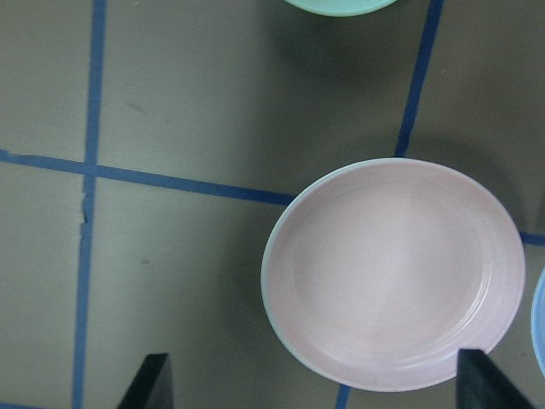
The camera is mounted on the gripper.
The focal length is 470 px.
Q: Looking at this photo, would you say pixel (x=50, y=139) is nearer to the camera than pixel (x=180, y=377)? Yes or no?
A: Yes
Q: How far is pixel (x=542, y=188) from where the picture was taken? Use inches. Round it.
A: 15
Q: Distance of pixel (x=349, y=286) from the lens? Use inches. Round it.
A: 16
Q: what is distance of pixel (x=363, y=149) to the camera
Use inches. Round it.
A: 15
Q: Checking: how far is pixel (x=470, y=188) from pixel (x=349, y=286)? Use inches. Round it.
A: 5
Q: What's the camera's distance to pixel (x=299, y=176)? Use inches. Round it.
A: 15
Q: Checking: how far is pixel (x=470, y=188) from my camera right now? Use inches. Round it.
A: 14
